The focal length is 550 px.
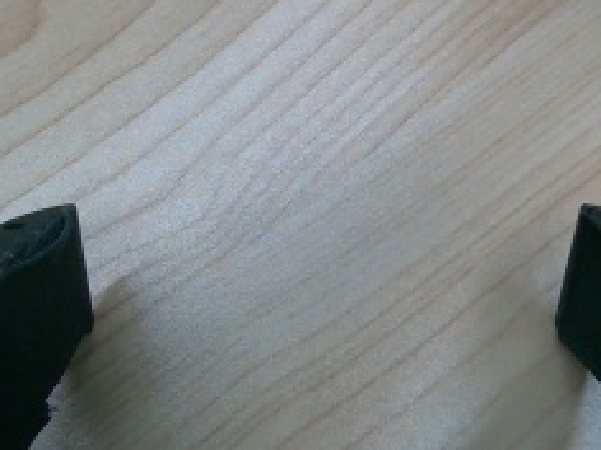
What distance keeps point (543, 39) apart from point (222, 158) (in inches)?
3.13

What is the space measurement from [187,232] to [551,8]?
101 mm

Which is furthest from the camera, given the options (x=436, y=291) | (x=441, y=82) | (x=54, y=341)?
(x=441, y=82)

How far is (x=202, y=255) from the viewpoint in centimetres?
10.4

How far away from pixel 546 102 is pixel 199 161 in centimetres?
7.6

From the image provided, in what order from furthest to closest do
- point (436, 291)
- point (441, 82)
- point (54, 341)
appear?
point (441, 82)
point (436, 291)
point (54, 341)

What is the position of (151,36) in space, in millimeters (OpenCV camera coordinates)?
(-34, -43, 127)

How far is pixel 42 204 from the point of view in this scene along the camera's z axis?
108 mm

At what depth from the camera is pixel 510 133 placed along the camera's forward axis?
11.9 cm

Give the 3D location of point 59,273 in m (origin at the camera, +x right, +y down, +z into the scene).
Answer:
(-0.035, 0.007, 0.078)

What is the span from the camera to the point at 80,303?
0.277 ft

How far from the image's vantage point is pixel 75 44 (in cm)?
12.5

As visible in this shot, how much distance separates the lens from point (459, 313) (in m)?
0.101

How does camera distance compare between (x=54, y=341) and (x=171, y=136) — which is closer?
(x=54, y=341)

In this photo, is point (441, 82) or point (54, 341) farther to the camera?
point (441, 82)

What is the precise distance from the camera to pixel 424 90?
0.402ft

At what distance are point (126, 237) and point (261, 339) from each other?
33mm

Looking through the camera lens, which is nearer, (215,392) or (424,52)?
(215,392)

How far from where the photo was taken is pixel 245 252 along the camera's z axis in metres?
0.105

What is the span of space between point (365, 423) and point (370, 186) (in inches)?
1.80

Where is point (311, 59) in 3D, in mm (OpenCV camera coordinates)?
(3, -37, 125)

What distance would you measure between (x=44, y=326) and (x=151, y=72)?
68mm

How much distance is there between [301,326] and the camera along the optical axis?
9.9cm
